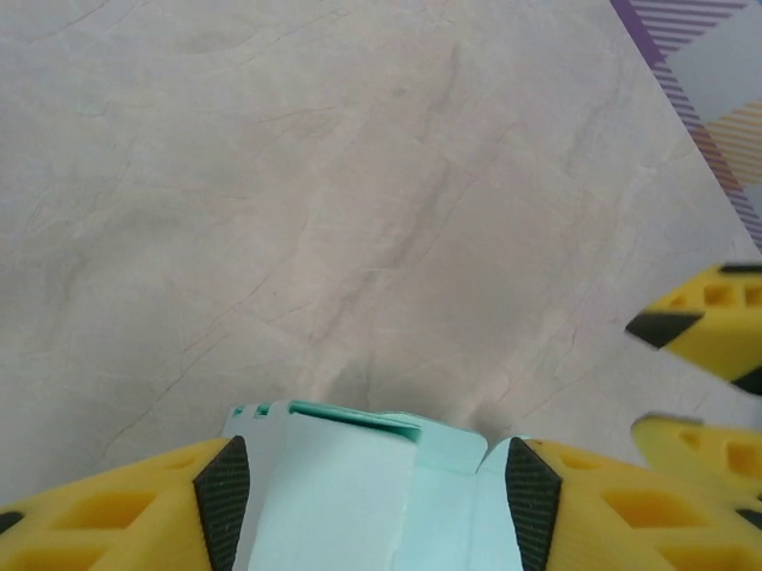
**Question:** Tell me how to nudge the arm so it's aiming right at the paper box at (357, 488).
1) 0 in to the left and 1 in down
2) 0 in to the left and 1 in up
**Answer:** 1)

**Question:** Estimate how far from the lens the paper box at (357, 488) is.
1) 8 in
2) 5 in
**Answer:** 2)

